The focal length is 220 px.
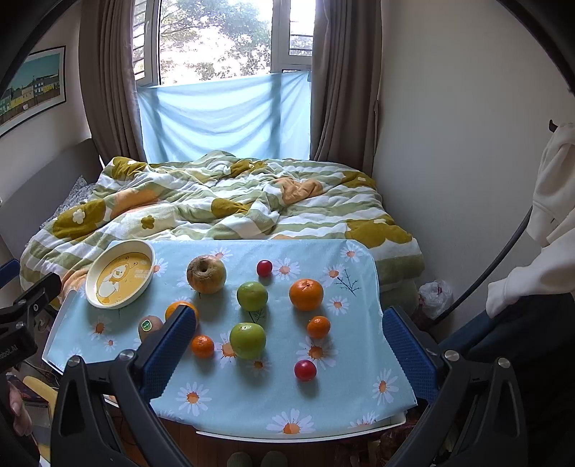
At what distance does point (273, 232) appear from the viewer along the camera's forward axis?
0.828 metres

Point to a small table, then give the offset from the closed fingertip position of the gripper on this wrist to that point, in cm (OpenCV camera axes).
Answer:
(252,405), offset (-5.1, 18.7, 11.7)

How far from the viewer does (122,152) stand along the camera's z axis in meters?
1.201

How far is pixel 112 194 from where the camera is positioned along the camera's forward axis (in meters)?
0.813

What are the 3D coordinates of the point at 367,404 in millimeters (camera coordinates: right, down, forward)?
(115, 229, 242)

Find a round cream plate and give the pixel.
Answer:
[93, 272]

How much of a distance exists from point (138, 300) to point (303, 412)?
1.205 ft

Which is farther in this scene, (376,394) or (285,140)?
(285,140)

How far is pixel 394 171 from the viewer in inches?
42.76

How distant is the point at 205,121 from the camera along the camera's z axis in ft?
4.454

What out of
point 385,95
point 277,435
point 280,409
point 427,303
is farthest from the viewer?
point 385,95

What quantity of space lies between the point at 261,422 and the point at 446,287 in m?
0.789

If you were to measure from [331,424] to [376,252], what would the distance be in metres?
0.497

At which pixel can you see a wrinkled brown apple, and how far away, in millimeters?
[206, 274], 358 millimeters

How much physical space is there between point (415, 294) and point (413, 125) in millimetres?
781

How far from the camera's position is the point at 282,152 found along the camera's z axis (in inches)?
61.87

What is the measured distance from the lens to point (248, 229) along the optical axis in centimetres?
74.7

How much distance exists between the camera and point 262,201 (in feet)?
2.865

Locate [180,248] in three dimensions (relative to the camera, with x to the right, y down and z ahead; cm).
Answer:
(-25.6, 0.5, 48.2)

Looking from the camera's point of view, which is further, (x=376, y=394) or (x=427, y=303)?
(x=427, y=303)
